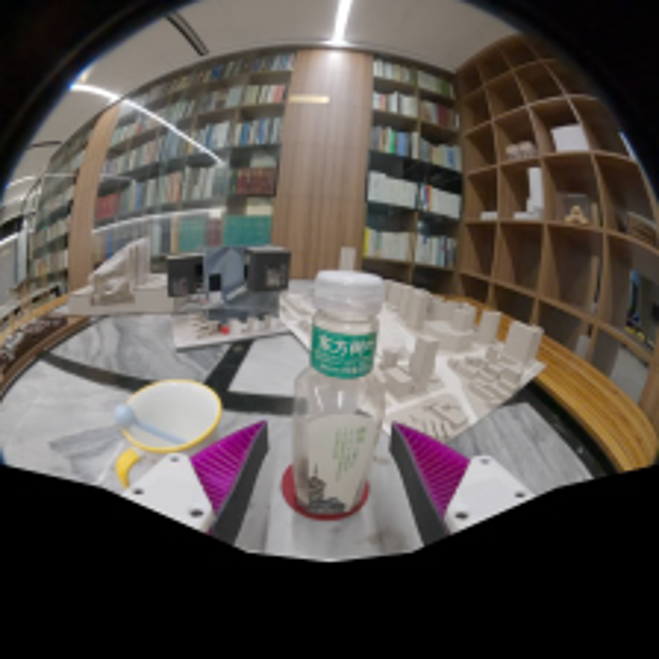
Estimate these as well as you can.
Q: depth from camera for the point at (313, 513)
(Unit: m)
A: Approx. 0.19 meters
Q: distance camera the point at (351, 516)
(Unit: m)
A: Approx. 0.19 meters
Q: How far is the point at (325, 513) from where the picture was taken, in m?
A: Approx. 0.19 meters
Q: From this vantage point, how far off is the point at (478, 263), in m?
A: Approx. 2.16 meters
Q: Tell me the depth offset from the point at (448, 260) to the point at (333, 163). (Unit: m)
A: Approx. -0.41 meters
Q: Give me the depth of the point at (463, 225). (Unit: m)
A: Approx. 2.06 meters
